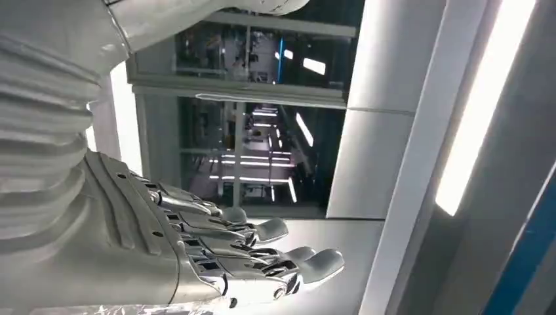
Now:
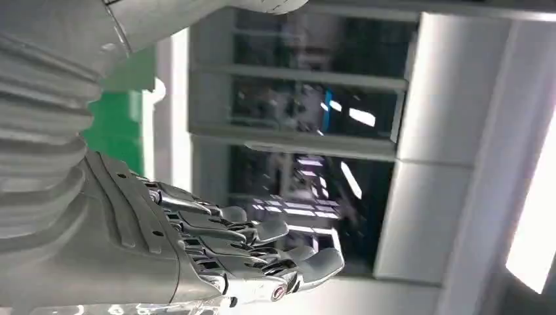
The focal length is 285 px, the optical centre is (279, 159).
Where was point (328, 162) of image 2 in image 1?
[281, 111]
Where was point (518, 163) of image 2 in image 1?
[451, 109]
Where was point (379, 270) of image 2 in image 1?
[330, 211]
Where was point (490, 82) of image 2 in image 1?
[432, 31]
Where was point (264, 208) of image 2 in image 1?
[219, 161]
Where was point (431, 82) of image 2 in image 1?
[380, 30]
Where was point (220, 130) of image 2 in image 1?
[167, 81]
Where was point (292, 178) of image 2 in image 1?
[246, 129]
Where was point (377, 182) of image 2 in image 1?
[329, 129]
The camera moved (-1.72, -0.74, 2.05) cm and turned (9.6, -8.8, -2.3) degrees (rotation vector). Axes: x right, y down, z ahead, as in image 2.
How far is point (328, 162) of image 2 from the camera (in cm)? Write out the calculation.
Same point in image 1: (281, 111)
Lens distortion: small
Without the rotation = (281, 111) rotated by (-9.6, 8.8, 2.3) degrees = (326, 160)
Disparity in x = 326 - 328 = -2 px, too small to triangulate
Estimated depth ~ 277.4 cm
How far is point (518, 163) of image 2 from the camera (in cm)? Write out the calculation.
Same point in image 1: (451, 109)
Lens distortion: small
Without the rotation = (451, 109) rotated by (-9.6, 8.8, 2.3) degrees = (515, 163)
Disparity in x = 515 - 518 = -3 px, too small to triangulate
Estimated depth ~ 223.0 cm
